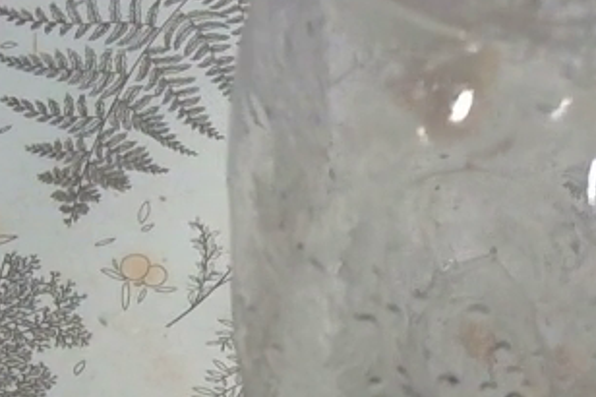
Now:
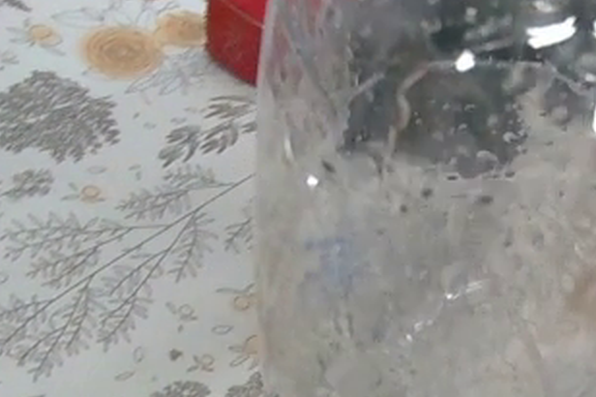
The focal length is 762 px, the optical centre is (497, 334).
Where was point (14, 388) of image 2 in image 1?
out of view
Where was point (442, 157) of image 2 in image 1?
moved
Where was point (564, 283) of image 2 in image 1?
moved
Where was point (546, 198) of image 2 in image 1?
moved
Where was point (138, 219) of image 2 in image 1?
out of view
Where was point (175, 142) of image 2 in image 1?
out of view
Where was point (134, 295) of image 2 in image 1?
out of view
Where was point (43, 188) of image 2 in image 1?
out of view
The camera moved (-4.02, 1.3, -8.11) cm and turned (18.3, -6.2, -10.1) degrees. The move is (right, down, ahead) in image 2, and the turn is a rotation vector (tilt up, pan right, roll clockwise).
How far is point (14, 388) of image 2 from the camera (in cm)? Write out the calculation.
Same point in image 1: out of view, so can't triangulate
Depth: about 32.5 cm
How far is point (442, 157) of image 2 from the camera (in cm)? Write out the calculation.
Same point in image 1: it moved, so can't triangulate
Depth: about 6.0 cm
